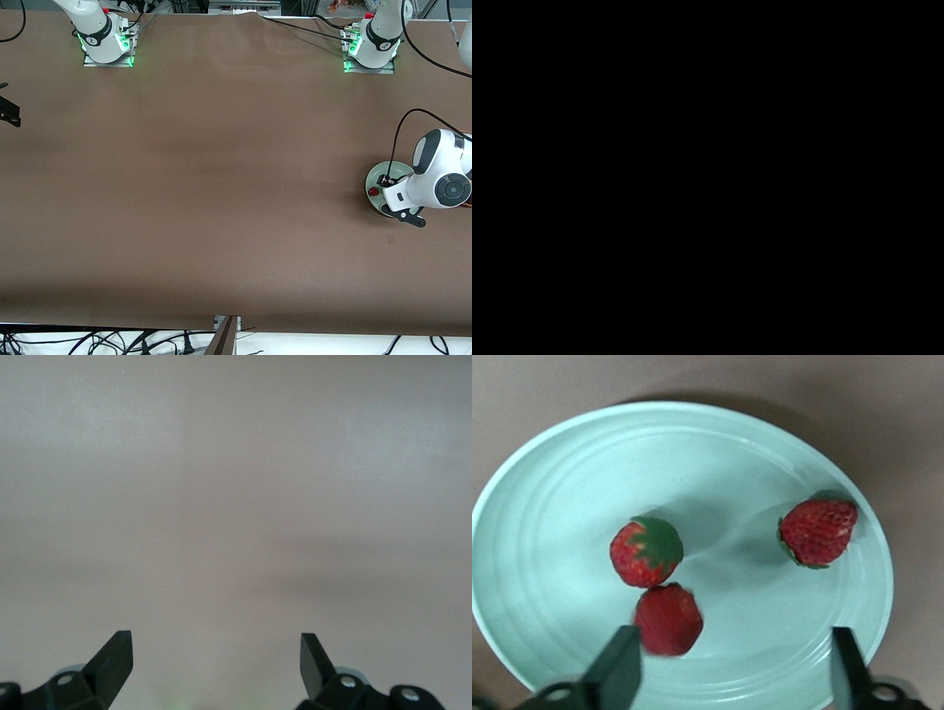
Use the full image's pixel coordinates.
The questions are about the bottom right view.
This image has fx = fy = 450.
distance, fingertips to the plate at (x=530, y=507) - 11.3 cm.
